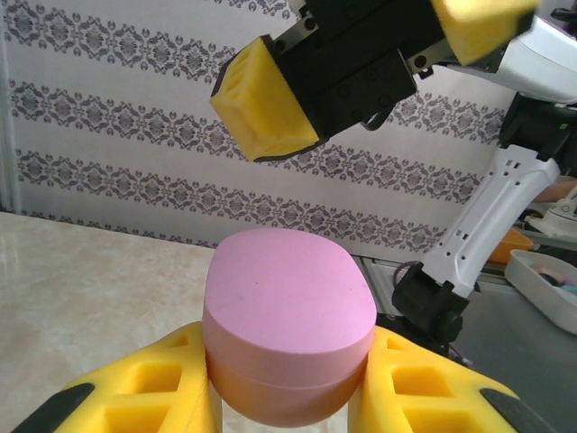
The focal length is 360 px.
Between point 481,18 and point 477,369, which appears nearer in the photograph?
point 481,18

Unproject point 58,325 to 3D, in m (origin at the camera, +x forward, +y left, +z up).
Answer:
(0.458, 0.293, -0.138)

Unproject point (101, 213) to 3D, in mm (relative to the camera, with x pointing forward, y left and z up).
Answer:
(763, 392, 13)

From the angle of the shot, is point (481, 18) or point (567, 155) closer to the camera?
point (481, 18)

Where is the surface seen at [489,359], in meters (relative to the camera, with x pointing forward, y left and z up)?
(0.572, -0.337, -0.228)

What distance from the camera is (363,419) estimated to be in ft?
0.214

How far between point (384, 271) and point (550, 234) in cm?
82.7

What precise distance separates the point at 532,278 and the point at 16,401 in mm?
914

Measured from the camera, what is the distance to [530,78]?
1.080 ft

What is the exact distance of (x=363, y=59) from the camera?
0.591ft

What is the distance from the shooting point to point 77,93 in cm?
66.5

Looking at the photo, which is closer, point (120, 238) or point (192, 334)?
point (192, 334)

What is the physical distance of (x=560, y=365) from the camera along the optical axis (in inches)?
23.40

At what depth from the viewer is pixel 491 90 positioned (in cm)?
67.5

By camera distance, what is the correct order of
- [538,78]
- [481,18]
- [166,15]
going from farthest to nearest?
[166,15] → [538,78] → [481,18]

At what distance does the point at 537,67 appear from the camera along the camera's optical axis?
32.5cm

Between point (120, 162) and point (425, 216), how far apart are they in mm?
659

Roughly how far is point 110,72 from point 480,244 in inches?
26.61

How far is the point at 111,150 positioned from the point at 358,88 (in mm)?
653

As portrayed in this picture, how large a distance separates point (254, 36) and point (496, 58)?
46.2 centimetres

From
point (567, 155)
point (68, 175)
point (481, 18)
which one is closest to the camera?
point (481, 18)

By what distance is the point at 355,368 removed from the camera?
73 mm

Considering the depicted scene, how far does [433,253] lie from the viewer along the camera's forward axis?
46.7 cm
